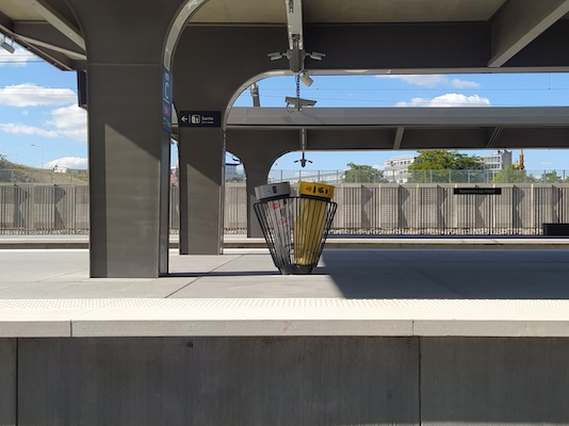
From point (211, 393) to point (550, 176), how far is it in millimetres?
38530

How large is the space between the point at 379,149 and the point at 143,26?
2101 cm

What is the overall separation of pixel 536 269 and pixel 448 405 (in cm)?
621

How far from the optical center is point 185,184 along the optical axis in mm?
13635

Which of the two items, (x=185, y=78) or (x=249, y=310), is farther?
(x=185, y=78)

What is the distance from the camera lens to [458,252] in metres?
15.2

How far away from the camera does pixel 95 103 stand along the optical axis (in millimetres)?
8320

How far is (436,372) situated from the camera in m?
4.58

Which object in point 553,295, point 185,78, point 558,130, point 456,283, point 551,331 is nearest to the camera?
point 551,331

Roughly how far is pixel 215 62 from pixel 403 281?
7.62 m

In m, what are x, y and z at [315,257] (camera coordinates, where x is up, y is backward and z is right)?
(-0.65, -9.44, 0.46)

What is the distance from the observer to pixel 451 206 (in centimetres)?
3728

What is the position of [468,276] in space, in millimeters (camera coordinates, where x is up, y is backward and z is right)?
(-890, -8981, 2580)

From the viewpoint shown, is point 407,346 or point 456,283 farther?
point 456,283

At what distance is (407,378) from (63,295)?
3585 millimetres

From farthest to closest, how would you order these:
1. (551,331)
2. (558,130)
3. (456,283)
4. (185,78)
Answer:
(558,130)
(185,78)
(456,283)
(551,331)

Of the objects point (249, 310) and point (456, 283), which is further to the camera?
point (456, 283)

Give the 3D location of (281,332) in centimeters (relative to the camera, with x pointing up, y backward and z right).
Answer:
(-83, -451, -2)

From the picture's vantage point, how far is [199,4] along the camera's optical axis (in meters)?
8.77

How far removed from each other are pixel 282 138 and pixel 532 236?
1085 centimetres

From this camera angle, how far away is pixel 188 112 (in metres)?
13.8

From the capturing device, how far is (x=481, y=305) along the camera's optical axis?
5.33 m

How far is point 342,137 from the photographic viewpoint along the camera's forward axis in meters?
28.0
